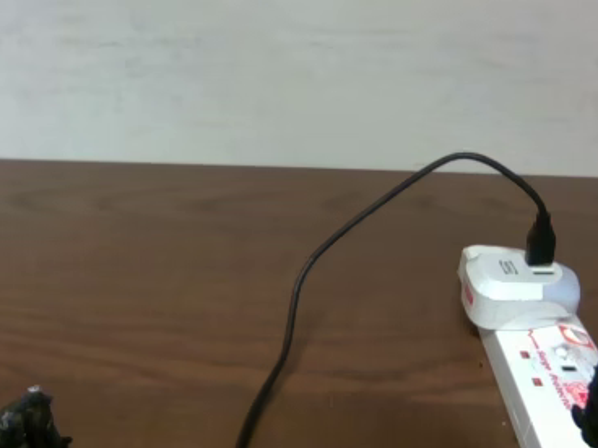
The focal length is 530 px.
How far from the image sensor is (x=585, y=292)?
405 mm

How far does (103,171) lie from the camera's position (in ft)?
2.015

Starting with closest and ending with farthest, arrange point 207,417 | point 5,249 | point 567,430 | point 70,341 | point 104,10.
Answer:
point 567,430, point 207,417, point 70,341, point 5,249, point 104,10

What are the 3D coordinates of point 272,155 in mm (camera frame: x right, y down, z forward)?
(-31, -80, 619)

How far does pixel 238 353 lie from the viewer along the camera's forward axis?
351 millimetres

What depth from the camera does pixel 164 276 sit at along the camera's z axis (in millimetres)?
428

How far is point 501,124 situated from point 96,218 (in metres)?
0.439

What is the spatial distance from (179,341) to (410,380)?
0.156 metres

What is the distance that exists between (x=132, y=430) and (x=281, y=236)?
0.760 ft

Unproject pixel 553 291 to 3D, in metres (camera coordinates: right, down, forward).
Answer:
(0.156, 0.041, 0.321)

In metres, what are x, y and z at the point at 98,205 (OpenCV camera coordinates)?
(-0.205, -0.019, 0.540)

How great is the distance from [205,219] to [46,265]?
5.73 inches

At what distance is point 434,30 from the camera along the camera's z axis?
1.775 ft

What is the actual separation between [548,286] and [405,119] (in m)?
0.309

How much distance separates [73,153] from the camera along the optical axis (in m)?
0.640

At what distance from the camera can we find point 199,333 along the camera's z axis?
0.367 meters

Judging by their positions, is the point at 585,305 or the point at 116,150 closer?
the point at 585,305

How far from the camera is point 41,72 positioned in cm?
59.6

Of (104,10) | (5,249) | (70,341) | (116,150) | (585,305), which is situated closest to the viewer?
(70,341)

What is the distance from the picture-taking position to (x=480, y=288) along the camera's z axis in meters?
0.325

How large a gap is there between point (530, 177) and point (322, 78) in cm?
26.2

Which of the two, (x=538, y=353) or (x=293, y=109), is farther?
(x=293, y=109)

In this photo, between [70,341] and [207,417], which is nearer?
[207,417]
